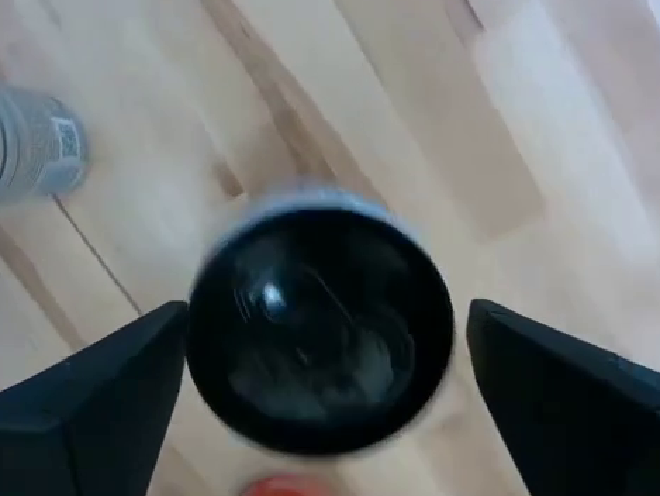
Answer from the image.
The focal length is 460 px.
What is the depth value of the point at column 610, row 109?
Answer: 254 millimeters.
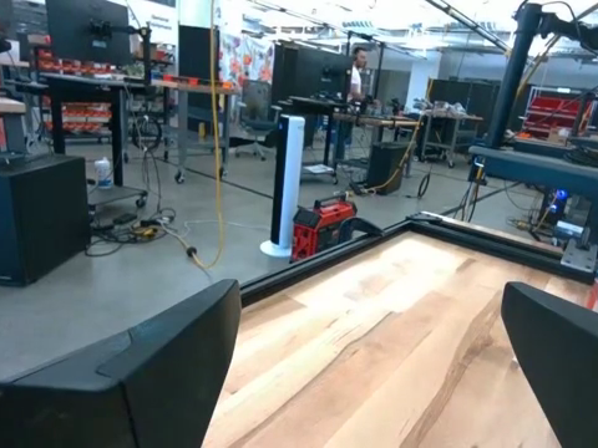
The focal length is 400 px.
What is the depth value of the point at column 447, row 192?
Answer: 4397 millimeters.
